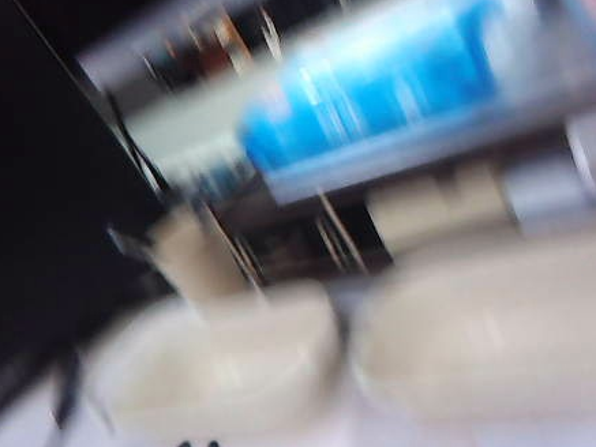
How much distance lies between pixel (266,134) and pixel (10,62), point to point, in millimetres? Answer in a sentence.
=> The segment joining pixel (266,134) and pixel (10,62) has a length of 252 millimetres.
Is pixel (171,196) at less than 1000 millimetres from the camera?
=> Yes
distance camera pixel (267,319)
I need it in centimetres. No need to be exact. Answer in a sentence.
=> The distance from the camera to pixel (267,319) is 48 centimetres.
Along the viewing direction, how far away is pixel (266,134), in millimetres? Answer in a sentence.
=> In camera coordinates, pixel (266,134) has a depth of 472 millimetres.
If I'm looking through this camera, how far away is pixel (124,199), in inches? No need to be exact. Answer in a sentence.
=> The depth of pixel (124,199) is 24 inches.
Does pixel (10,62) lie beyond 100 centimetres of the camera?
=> No
